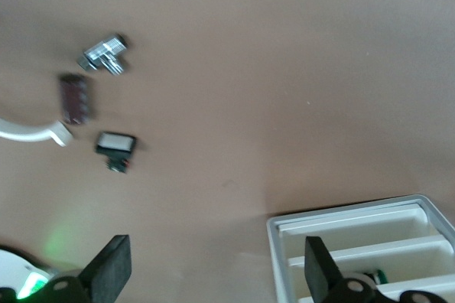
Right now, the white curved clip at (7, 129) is 38.7 cm from the gripper tips.
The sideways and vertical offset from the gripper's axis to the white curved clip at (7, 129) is 30.0 cm left and 5.6 cm up.
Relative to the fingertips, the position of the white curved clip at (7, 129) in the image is higher.
